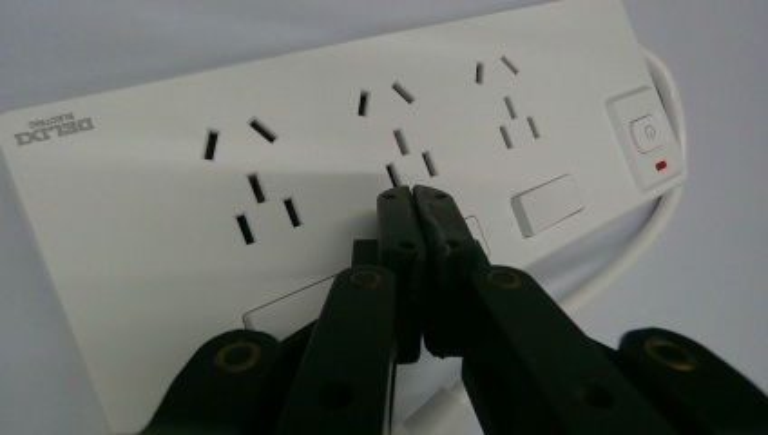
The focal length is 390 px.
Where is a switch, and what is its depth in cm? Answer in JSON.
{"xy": [551, 203], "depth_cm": 13.3}
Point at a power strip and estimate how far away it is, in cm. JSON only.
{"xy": [201, 180], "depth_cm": 9.8}
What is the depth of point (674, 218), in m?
0.186
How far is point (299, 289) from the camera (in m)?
0.102
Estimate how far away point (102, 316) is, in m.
0.087
